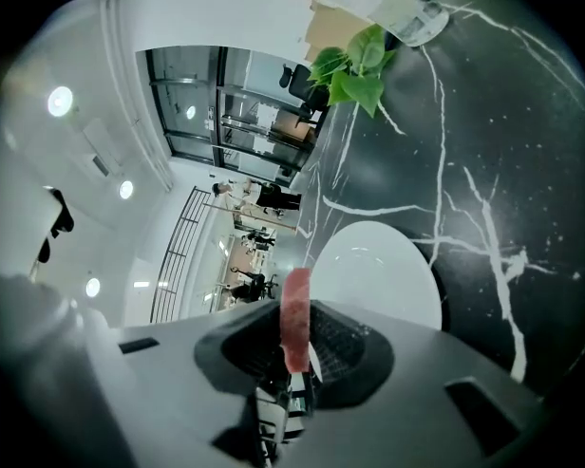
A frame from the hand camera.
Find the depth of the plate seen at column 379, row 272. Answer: 0.096 m
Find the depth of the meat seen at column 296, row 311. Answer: 0.091 m
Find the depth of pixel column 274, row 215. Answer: 4.765 m
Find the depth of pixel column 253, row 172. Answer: 4.368 m
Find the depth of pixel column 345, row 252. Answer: 0.138 m
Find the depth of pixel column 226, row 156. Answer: 3.856 m
